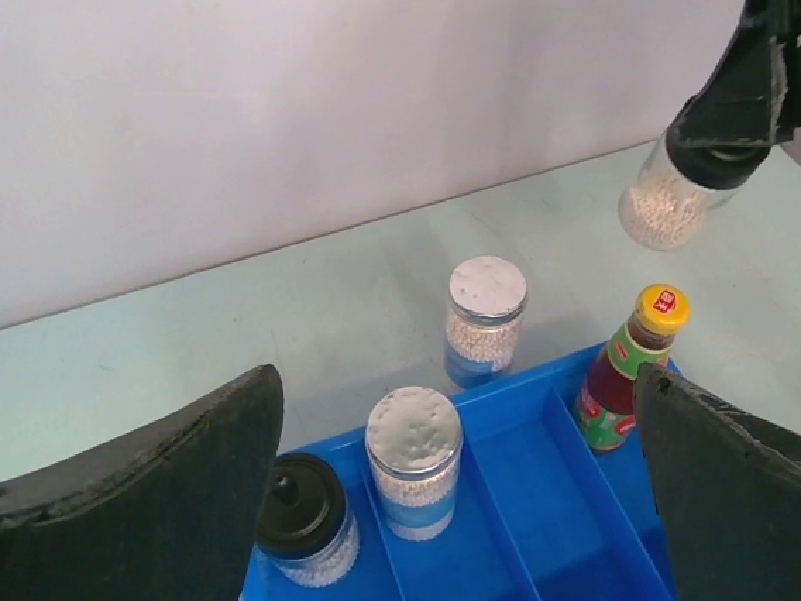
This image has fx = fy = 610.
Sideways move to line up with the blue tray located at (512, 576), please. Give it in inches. 1.5 in right.
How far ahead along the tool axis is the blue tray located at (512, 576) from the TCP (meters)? 0.051 m.
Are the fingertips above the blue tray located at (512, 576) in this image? Yes.
